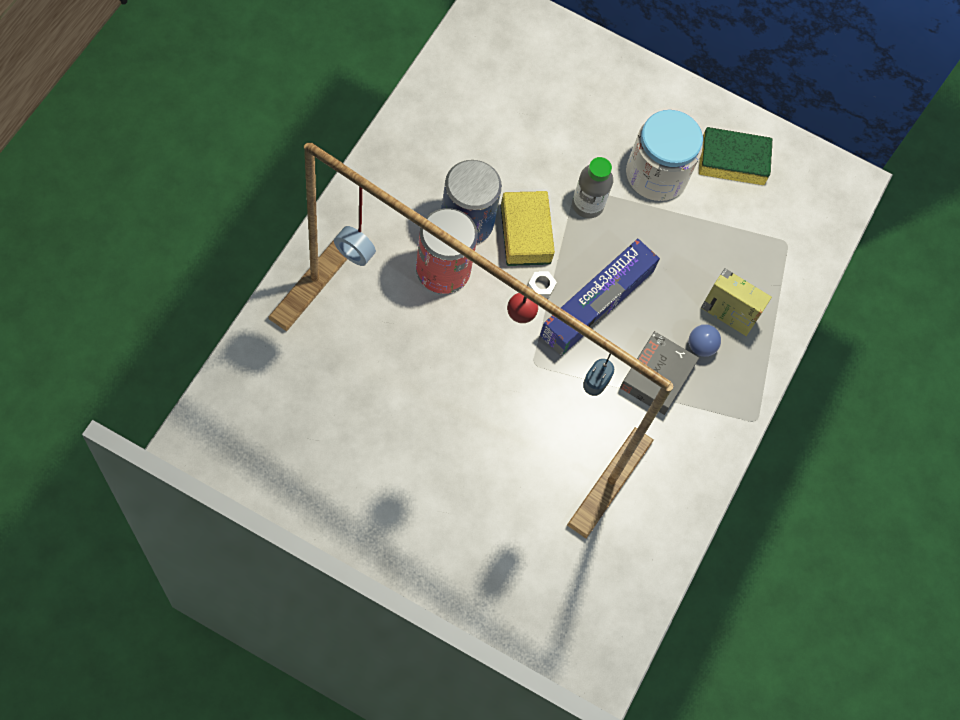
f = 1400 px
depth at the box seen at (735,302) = 1.83 m.
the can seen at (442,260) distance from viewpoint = 1.78 m.
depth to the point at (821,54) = 2.19 m.
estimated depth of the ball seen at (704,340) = 1.83 m.
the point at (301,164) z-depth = 2.72 m.
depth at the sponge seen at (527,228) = 1.88 m.
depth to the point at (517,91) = 2.00 m.
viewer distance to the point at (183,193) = 2.67 m.
